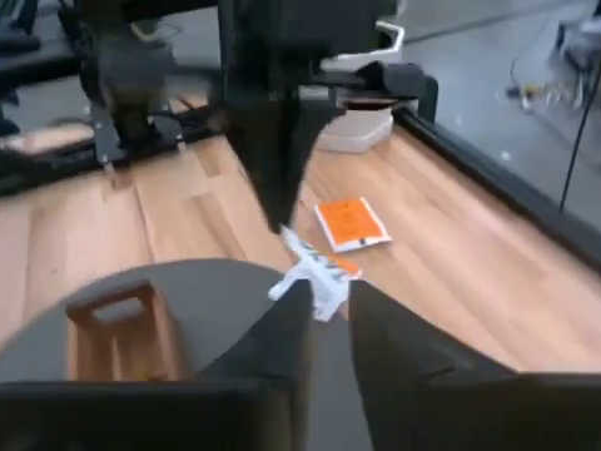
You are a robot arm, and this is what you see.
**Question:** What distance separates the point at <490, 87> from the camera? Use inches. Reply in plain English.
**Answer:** In camera coordinates, the point at <490, 87> has a depth of 98.6 in.

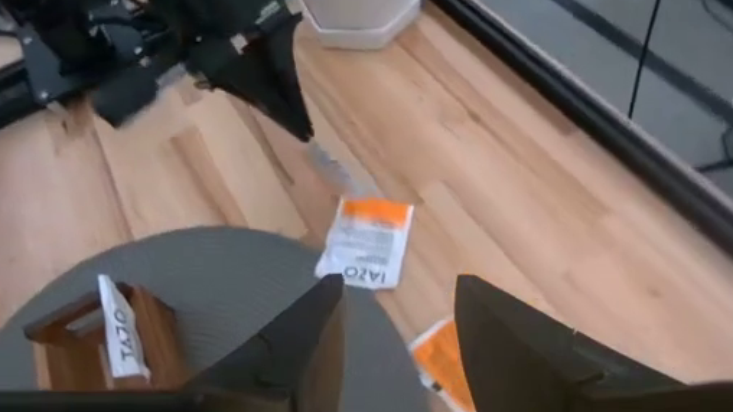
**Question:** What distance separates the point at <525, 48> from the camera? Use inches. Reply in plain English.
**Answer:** In camera coordinates, the point at <525, 48> has a depth of 17.9 in.

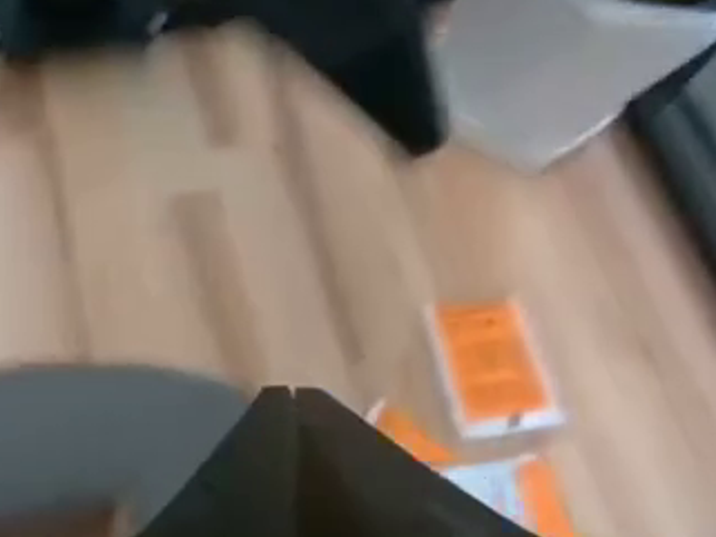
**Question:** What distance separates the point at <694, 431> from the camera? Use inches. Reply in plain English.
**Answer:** In camera coordinates, the point at <694, 431> has a depth of 17.8 in.

